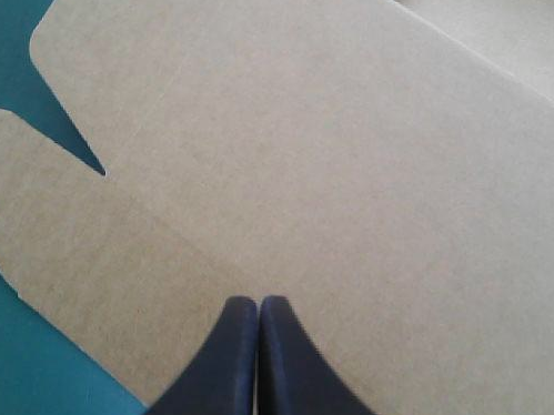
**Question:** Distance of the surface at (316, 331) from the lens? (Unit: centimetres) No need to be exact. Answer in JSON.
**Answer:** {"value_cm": 20}

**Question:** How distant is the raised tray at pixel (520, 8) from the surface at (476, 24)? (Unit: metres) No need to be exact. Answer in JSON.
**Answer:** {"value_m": 0.04}

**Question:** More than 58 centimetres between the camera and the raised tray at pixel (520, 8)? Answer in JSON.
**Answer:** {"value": false}

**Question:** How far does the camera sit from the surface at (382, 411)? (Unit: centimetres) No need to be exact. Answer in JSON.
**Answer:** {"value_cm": 20}

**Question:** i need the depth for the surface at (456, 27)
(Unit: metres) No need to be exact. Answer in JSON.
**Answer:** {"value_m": 0.41}

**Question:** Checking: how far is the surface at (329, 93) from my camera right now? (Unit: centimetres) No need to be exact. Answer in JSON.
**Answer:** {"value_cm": 21}

